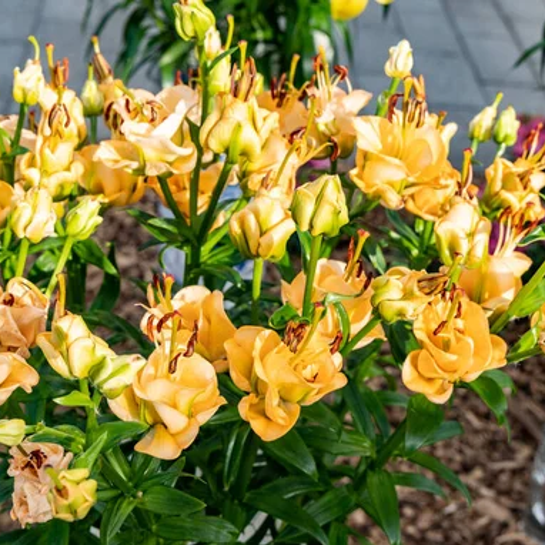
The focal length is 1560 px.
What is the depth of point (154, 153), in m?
1.46
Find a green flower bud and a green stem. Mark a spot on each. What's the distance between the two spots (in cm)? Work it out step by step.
Green flower bud: at (320, 206), depth ≈ 134.8 cm
Green stem: at (311, 274), depth ≈ 137.0 cm
Offset across the image ≈ 5.9 cm
Depth offset = 137.0 − 134.8 = 2.2 cm
Distance = √(offset across the image² + depth offset²) = √(5.9² + 2.2²) = 6.3 cm
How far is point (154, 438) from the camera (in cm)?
135.6
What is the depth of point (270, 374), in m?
1.34
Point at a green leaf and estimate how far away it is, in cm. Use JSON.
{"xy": [197, 530], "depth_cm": 150.9}
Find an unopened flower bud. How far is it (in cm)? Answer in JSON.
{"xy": [261, 228], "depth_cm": 139.6}
